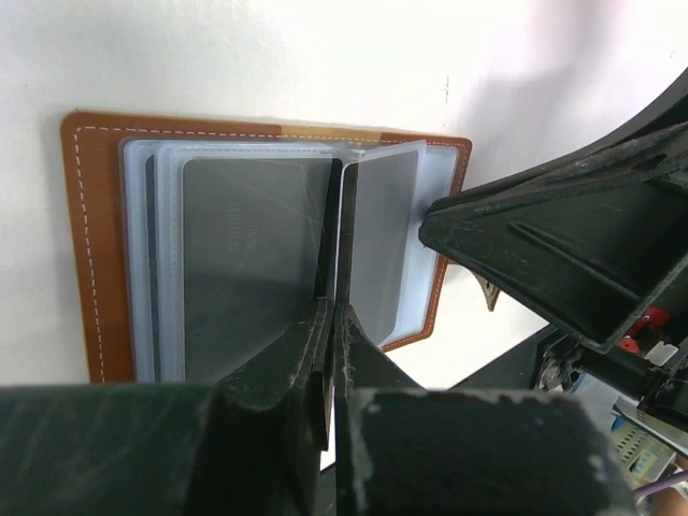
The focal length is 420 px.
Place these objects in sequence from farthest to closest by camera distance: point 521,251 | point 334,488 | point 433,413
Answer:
point 521,251 → point 334,488 → point 433,413

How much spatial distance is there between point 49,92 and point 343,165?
0.264 ft

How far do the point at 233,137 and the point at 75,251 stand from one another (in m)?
0.053

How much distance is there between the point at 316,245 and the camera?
14.7 cm

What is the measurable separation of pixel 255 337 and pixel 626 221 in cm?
13.4

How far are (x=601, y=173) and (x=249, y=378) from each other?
0.134 meters

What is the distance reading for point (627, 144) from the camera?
0.475ft

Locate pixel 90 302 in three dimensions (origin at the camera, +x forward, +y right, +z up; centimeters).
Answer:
(11.9, -7.3, -1.2)

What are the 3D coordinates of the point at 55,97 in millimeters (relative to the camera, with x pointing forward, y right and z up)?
(96, -68, 38)

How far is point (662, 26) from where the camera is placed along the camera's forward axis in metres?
0.260

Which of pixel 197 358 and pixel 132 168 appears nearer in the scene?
pixel 132 168

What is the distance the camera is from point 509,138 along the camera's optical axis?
209mm

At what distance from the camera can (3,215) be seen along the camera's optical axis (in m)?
0.099

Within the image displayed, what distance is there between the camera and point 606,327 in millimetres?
151

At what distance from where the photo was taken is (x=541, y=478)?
2.9cm

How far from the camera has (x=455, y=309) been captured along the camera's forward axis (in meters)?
0.244

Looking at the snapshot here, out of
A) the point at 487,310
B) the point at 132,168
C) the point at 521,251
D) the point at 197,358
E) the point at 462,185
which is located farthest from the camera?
the point at 487,310

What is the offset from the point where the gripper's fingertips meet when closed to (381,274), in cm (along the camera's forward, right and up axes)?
(2.5, 1.8, 1.1)

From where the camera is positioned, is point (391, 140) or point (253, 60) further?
point (391, 140)

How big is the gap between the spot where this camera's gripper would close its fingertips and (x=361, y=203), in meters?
0.038

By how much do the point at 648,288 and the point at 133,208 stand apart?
0.164 meters

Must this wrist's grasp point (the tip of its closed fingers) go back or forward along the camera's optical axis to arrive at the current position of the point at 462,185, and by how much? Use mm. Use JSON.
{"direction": "forward", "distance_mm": 50}

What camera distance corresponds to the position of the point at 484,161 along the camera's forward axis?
0.205 m

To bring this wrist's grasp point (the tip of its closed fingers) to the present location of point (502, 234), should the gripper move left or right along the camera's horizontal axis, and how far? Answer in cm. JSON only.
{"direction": "right", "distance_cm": 6.4}

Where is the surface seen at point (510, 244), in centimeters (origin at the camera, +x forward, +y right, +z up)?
(16.2, 6.2, 0.7)

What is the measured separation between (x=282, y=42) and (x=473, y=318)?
19.7 cm

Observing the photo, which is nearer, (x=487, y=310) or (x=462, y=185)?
(x=462, y=185)
